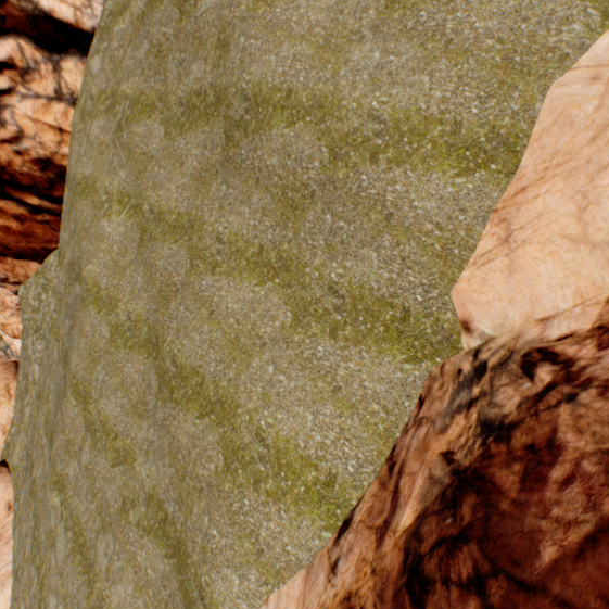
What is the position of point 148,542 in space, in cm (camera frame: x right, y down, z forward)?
(-353, 541, 812)

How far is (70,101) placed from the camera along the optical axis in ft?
52.5

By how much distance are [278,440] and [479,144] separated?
5.96 metres

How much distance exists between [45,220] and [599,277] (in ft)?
84.3

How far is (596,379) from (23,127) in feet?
72.4

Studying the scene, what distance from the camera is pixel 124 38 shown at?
1235 centimetres

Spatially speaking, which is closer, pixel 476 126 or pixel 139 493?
pixel 476 126

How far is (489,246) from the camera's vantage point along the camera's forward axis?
514 centimetres

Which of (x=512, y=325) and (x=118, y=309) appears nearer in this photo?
(x=512, y=325)

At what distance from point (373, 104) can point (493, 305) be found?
13.5 ft

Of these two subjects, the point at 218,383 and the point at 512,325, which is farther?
the point at 218,383

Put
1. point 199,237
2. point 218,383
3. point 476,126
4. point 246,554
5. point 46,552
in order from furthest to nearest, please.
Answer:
point 46,552
point 199,237
point 218,383
point 246,554
point 476,126

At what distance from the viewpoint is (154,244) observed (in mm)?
9755

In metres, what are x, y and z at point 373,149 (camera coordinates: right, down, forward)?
(1.24, -2.75, 6.08)

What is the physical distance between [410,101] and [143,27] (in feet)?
33.6

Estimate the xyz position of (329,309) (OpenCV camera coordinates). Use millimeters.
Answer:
(487, 101, 6504)

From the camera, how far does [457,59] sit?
18.5ft

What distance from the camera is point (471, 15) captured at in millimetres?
5623

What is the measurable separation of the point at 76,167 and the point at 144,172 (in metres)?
5.45

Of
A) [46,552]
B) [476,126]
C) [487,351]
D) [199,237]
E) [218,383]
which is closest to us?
[487,351]

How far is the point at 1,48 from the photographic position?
14.3 meters

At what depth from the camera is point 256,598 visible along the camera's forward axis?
5873mm

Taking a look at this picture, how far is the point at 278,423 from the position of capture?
6262 millimetres
